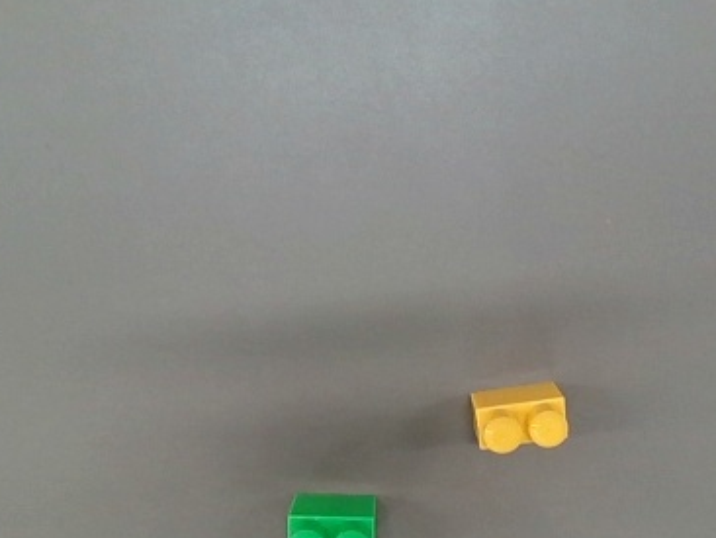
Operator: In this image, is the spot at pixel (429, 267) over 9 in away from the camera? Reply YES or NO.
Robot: YES
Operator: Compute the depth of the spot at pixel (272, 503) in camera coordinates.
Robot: 22.6 in
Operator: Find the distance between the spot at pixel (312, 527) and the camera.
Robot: 21.1 in
